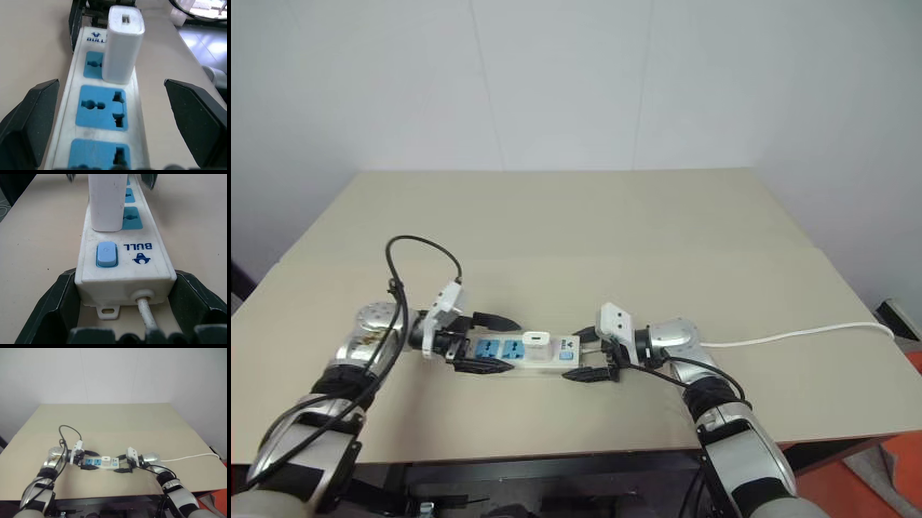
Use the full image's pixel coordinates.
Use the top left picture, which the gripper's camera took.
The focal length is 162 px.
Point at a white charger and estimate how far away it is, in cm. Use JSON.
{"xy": [123, 43], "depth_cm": 9.9}
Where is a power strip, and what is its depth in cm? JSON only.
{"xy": [104, 125], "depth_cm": 10.1}
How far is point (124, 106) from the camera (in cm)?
11.1
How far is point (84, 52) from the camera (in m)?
0.148
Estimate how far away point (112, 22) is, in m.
0.101
